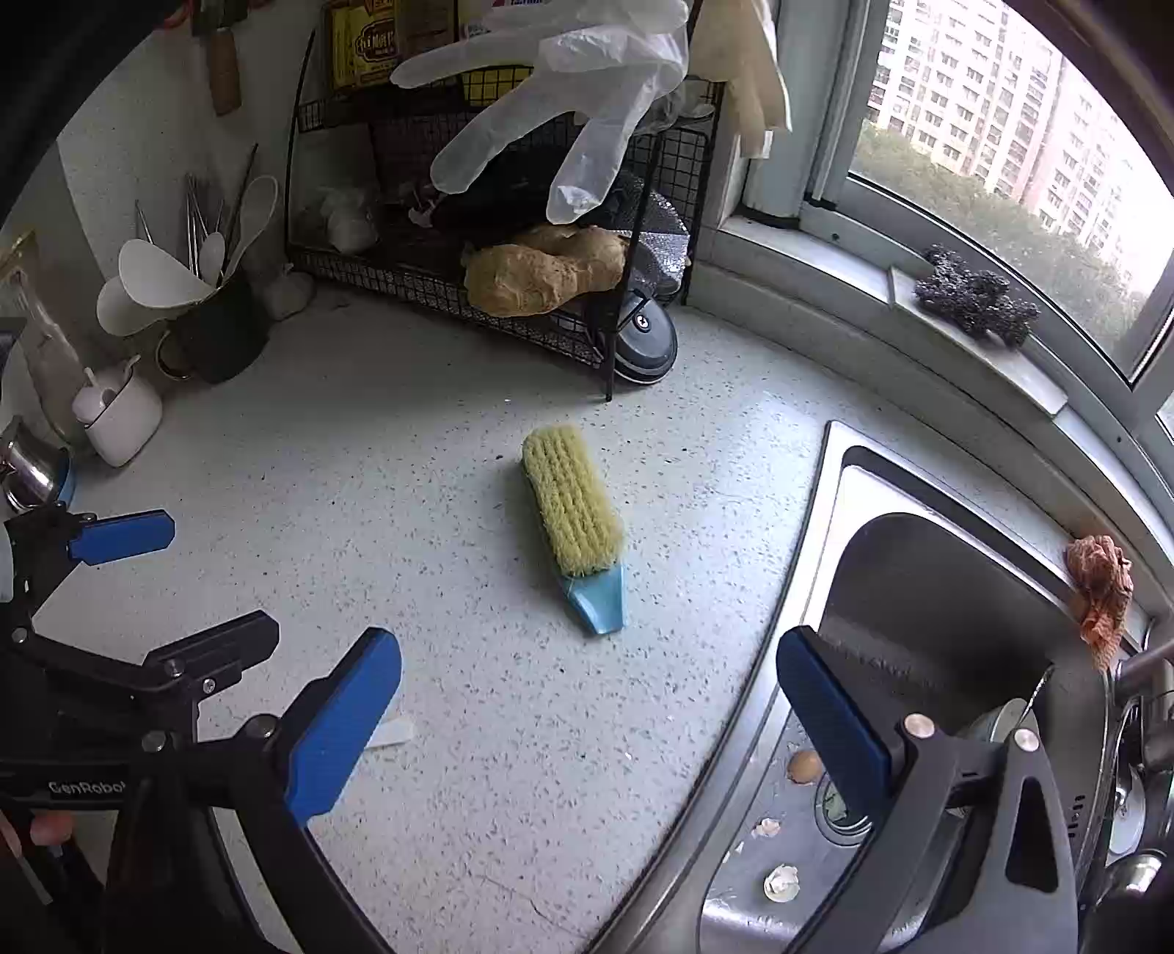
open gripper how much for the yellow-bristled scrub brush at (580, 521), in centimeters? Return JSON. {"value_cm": 3}
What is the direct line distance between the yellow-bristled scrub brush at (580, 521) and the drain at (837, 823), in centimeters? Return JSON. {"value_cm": 41}
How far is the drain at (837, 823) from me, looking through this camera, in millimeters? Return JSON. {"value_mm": 308}
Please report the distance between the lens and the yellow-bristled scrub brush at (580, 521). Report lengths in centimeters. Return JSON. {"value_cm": 21}
